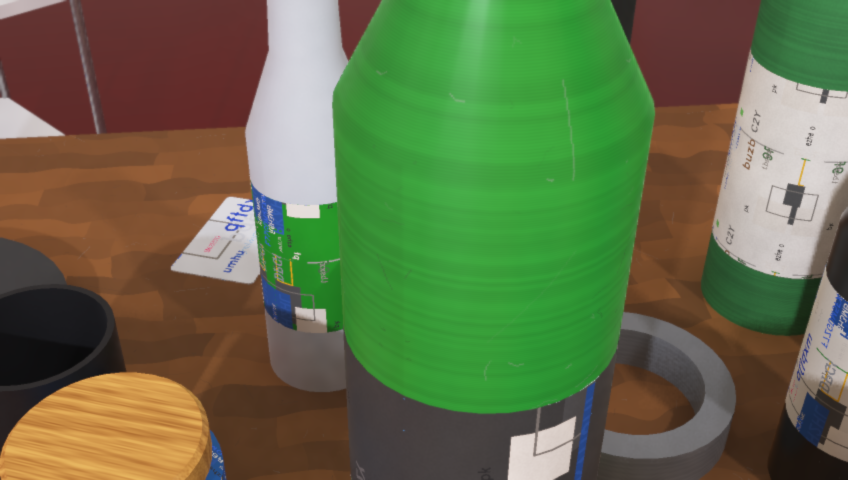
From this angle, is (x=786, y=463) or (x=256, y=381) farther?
(x=256, y=381)

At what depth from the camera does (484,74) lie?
9.01 inches

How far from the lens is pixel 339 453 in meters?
0.47

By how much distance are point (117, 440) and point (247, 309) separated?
0.767 ft

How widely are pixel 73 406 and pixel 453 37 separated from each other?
0.20m

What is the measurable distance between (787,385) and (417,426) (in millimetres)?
297

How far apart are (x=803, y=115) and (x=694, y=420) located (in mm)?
156

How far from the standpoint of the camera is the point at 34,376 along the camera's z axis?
46.2 centimetres

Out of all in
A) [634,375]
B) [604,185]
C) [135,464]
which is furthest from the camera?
[634,375]

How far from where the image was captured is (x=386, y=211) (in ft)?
0.82

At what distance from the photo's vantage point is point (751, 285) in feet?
1.75

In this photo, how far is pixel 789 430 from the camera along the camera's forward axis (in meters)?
0.44

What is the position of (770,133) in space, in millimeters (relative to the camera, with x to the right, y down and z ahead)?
(173, -53, 487)

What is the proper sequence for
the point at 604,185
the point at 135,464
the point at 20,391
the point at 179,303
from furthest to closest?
the point at 179,303 > the point at 20,391 > the point at 135,464 > the point at 604,185

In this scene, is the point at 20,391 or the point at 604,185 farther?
the point at 20,391

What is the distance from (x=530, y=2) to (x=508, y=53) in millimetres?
13

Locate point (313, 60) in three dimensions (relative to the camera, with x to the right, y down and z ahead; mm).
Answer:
(-47, -76, 414)

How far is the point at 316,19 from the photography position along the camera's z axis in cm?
40.5

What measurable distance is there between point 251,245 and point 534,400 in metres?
0.36

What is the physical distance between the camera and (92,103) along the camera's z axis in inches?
53.14

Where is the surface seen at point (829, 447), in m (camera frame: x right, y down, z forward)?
(0.173, 0.089, 0.416)

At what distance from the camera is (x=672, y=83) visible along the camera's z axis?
2.29 m
